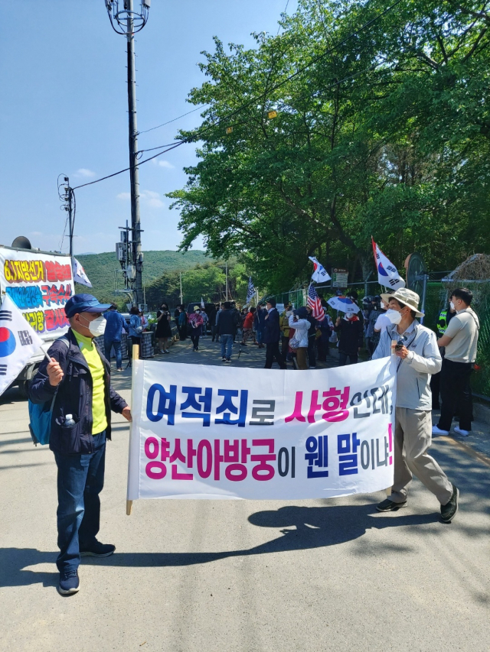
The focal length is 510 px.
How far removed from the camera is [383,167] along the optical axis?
69.9ft

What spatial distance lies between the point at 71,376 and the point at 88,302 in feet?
1.69

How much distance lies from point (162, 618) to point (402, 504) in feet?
8.02

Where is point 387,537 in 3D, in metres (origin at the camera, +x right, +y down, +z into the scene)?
(1.11, 1.66, 3.98)

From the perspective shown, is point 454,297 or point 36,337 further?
point 454,297

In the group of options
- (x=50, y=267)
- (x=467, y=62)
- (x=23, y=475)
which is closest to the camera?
(x=23, y=475)

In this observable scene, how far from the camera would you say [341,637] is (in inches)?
110

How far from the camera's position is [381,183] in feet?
65.6

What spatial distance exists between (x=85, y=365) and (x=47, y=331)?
705cm

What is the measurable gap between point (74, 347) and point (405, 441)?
2.75 m

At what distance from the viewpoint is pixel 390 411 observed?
421 centimetres

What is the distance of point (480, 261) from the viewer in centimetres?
933

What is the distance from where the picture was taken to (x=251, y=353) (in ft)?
60.7

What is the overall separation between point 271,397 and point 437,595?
5.57ft

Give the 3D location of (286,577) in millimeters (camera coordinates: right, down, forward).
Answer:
(281, 1695, 3420)

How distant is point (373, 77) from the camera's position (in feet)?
51.6

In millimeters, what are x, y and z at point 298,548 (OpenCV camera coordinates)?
(408, 1683, 3838)

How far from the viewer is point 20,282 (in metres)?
9.27

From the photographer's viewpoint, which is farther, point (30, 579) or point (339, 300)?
point (339, 300)

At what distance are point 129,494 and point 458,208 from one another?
52.8ft

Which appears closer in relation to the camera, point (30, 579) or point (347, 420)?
point (30, 579)

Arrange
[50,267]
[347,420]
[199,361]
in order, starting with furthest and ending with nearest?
1. [199,361]
2. [50,267]
3. [347,420]

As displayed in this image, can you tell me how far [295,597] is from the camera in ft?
10.4
